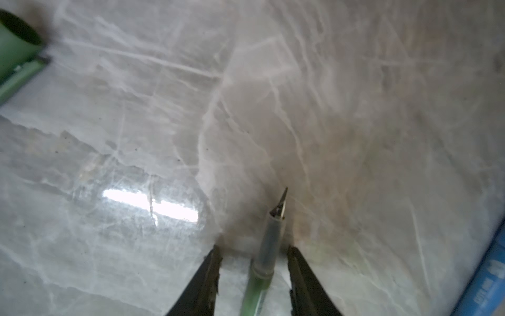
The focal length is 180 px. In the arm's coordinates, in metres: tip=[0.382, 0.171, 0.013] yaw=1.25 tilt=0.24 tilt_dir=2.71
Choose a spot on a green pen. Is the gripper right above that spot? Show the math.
Green pen: at (261, 262)
Going straight down, the gripper lands at: (250, 258)
Offset right in the picture ≈ 0.006 m
Offset up in the picture ≈ 0.002 m
Picture right, in the arm's axes = (cos(yaw), sin(yaw)) = (cos(1.25), sin(1.25)) = (0.315, 0.949)
Picture up, in the arm's axes = (-sin(yaw), cos(yaw)) = (-0.949, 0.315)
Move = offset right * picture right + offset up * picture up = 0.006 * (0.315, 0.949) + 0.002 * (-0.949, 0.315) = (0.000, 0.006) m
New position = tip + move = (0.382, 0.171) + (0.000, 0.006) = (0.382, 0.177) m
Distance to move = sqrt(0.000^2 + 0.006^2) = 0.006 m
Lined up (within 0.02 m)? 0.006 < 0.02, so yes
